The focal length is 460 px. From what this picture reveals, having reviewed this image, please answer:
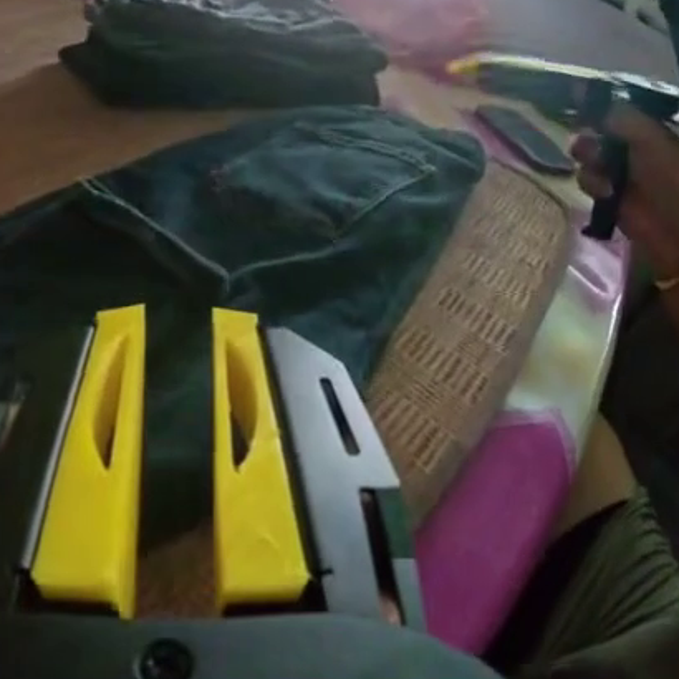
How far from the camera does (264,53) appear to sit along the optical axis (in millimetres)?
574

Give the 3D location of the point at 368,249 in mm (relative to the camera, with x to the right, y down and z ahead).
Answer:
(29, -83, 440)

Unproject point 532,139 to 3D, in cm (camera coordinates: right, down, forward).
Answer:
(38.0, -35.3, 82.4)

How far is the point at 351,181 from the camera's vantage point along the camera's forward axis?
1.649 feet

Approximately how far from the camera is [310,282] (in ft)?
1.301

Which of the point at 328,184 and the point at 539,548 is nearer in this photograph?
the point at 539,548

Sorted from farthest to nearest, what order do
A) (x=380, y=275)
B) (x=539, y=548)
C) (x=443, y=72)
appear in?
(x=443, y=72), (x=380, y=275), (x=539, y=548)

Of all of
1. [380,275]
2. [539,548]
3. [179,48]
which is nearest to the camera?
[539,548]

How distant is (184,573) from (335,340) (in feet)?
0.648

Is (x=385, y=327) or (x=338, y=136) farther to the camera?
(x=338, y=136)

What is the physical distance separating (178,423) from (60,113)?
52.3 cm

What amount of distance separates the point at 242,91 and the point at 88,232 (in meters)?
0.366

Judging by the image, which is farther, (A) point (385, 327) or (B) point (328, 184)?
(B) point (328, 184)

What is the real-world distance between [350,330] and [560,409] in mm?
214

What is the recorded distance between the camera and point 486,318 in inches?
18.22

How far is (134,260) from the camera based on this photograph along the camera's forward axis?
35.1cm

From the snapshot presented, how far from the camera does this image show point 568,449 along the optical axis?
401 millimetres

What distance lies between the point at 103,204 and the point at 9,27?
90.8 cm

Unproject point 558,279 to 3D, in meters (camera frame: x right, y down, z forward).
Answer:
(0.266, -0.066, 0.549)

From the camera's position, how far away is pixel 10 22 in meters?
0.776

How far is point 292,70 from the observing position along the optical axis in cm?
60.5

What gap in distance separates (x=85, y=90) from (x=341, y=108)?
0.392 meters

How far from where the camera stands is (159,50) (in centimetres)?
51.5
